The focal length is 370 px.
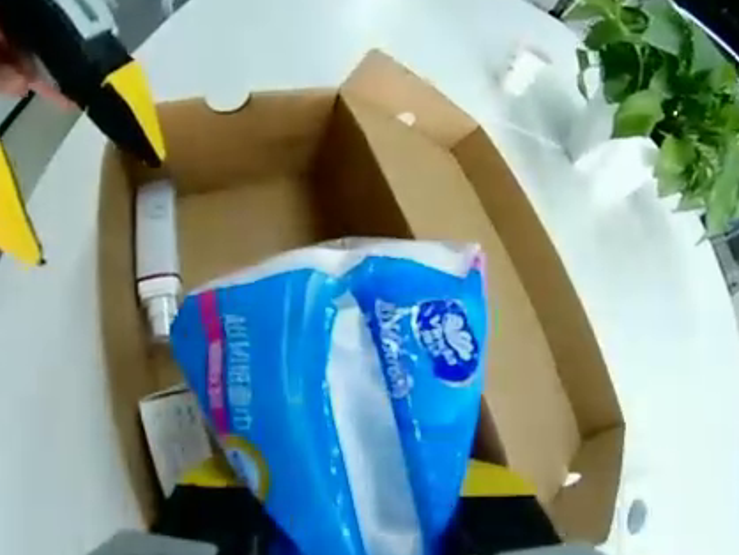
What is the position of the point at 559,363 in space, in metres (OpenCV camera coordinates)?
(0.155, 0.069, 0.269)

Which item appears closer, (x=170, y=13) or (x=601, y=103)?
(x=601, y=103)

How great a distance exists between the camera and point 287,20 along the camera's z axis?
0.439 metres

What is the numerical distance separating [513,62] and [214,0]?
0.478 metres

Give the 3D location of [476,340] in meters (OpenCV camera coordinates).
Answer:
(0.027, 0.016, 0.089)

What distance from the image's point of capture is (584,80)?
1.583 feet

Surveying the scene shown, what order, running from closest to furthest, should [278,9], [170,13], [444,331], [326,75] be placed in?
[444,331] < [326,75] < [278,9] < [170,13]

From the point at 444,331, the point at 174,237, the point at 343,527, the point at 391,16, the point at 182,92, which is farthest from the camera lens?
the point at 391,16

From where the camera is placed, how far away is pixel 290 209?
280 mm

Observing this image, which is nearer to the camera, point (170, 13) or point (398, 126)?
point (398, 126)

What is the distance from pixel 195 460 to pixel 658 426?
46.1 cm

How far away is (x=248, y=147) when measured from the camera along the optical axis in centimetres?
24.5

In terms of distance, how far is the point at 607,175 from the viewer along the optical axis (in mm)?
437

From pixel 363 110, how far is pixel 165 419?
220mm

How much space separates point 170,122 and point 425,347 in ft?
0.688

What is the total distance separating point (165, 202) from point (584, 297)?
39.7 cm

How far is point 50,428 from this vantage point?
155mm

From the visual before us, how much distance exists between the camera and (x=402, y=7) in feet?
1.923

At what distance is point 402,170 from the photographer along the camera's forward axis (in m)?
0.226

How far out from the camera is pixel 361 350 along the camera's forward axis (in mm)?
82

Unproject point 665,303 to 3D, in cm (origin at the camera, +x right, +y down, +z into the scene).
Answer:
(43.6, 3.5, 42.0)

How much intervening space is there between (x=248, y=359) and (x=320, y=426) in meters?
0.023

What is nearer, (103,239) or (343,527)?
(343,527)
